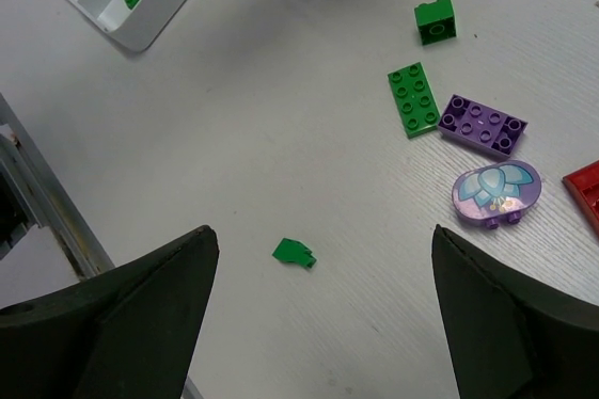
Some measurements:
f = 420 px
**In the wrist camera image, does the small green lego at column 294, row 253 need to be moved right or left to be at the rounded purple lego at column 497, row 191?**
Right

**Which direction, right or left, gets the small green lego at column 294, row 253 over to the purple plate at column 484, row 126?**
Right

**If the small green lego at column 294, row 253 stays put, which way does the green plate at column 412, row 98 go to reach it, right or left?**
Left

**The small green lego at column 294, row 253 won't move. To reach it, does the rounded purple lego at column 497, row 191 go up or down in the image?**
Down

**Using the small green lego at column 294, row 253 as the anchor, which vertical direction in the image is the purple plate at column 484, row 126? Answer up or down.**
Up

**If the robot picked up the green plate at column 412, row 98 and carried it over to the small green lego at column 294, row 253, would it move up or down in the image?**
Down

